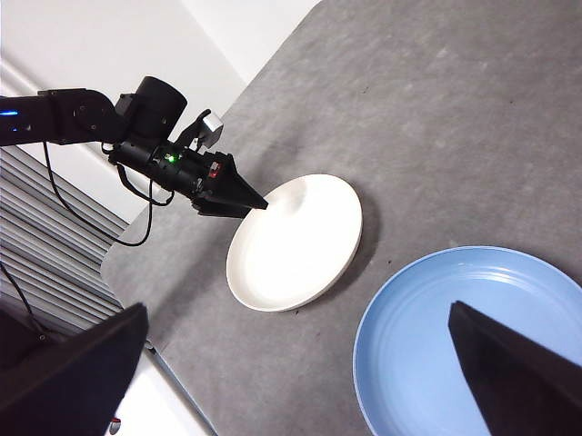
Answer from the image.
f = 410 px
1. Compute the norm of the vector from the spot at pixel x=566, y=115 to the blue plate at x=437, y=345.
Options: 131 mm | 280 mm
280 mm
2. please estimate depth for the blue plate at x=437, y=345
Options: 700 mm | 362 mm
362 mm
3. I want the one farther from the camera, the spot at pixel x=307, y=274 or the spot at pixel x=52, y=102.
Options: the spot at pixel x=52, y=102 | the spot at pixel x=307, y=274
the spot at pixel x=307, y=274
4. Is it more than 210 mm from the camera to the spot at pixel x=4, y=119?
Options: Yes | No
Yes
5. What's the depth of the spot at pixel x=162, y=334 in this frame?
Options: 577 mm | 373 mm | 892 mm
577 mm
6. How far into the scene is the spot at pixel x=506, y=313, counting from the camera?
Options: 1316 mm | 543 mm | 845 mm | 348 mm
348 mm
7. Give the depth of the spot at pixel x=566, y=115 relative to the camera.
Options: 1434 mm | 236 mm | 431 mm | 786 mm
431 mm
